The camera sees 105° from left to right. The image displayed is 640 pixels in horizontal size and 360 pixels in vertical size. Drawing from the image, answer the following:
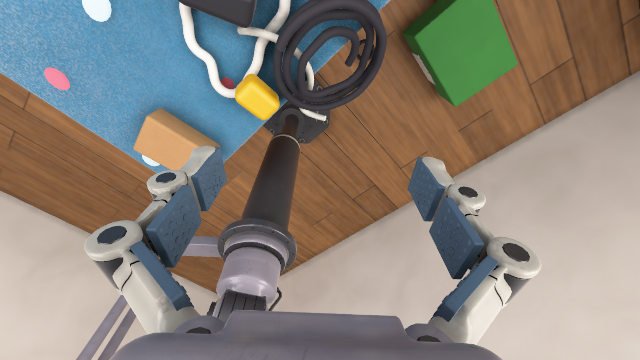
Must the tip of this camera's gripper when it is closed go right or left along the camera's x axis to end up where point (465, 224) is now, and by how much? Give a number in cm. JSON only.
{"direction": "right", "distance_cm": 5.6}

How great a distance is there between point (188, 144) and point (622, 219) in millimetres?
1399

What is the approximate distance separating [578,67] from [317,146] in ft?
4.194

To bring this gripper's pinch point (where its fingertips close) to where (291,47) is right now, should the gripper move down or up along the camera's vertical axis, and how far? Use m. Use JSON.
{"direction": "up", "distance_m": 0.189}

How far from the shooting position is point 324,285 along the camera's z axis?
5.544 ft

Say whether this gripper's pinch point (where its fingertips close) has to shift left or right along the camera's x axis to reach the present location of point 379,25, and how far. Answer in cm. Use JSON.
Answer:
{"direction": "right", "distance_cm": 9.1}

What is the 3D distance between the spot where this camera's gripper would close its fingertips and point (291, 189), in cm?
54.6

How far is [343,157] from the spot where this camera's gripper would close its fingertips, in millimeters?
1302

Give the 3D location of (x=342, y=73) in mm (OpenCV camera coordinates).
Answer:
(106, -503, 1161)

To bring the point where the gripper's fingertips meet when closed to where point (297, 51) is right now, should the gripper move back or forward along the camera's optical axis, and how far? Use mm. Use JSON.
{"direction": "forward", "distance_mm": 243}

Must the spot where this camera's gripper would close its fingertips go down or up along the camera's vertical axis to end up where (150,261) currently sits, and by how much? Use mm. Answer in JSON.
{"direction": "down", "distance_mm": 31}

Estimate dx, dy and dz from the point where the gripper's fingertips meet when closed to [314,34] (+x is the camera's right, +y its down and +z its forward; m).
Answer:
(-0.008, -0.233, 0.264)

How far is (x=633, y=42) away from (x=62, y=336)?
3.302 m

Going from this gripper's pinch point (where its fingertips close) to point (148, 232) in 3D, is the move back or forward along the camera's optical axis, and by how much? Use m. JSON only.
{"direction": "back", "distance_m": 0.056}

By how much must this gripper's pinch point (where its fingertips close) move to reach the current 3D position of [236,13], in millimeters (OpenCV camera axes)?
(-113, -219, 194)

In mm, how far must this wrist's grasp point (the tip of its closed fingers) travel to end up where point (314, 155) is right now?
1290

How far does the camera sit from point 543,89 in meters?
1.194

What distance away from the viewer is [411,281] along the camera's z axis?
4.174ft

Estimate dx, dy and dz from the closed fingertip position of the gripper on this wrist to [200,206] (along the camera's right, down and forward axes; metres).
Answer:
(-0.058, 0.020, -0.020)

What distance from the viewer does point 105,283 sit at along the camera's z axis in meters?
1.741
